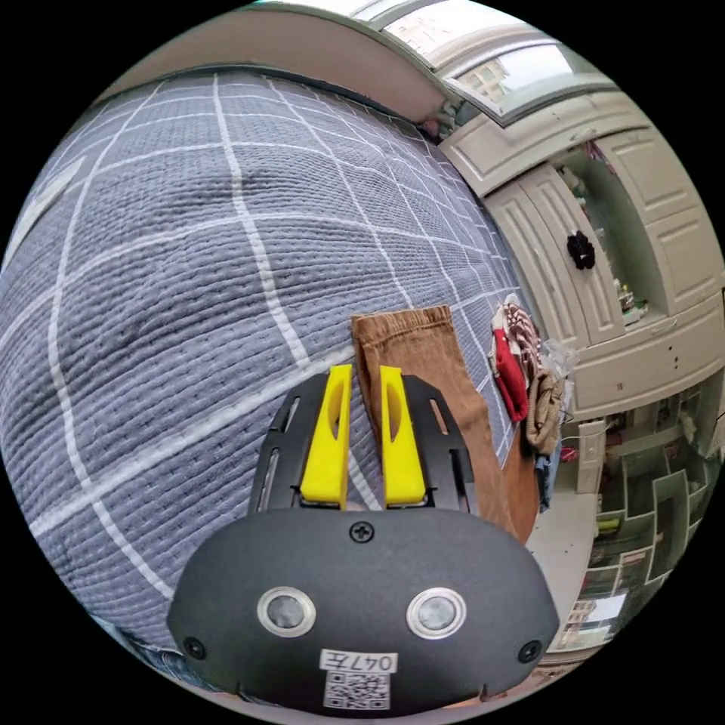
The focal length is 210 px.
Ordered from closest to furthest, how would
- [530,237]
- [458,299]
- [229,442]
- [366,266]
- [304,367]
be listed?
[229,442], [304,367], [366,266], [458,299], [530,237]

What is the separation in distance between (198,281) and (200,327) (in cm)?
6.2

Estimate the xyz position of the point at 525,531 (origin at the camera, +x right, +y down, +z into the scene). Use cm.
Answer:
(100.6, 101.7, 85.8)

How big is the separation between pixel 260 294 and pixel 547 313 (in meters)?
2.287

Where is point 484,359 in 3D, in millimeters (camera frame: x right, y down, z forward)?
(429, -33, 695)

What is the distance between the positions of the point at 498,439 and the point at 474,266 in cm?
80.1

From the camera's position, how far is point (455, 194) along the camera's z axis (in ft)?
3.820

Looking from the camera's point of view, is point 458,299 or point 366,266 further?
point 458,299

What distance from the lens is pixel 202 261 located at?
204mm

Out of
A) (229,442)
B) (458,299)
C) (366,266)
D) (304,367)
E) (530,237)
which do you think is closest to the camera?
(229,442)

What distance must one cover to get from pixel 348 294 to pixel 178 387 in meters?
0.289

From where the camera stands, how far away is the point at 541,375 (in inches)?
30.93

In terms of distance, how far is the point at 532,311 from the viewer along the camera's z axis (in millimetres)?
1625

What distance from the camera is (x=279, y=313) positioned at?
266 millimetres

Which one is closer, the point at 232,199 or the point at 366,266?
the point at 232,199

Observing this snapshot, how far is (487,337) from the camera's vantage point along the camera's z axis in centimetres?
75.1

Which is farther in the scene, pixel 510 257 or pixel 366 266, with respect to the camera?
pixel 510 257

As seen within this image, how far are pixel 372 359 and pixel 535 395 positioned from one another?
0.913 m

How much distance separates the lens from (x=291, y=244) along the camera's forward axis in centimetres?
29.4

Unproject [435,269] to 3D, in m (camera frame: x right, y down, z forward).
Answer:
(0.229, -0.324, 0.628)

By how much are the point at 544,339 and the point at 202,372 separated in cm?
241.1

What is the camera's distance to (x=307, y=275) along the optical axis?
306 mm

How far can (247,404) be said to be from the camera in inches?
8.49
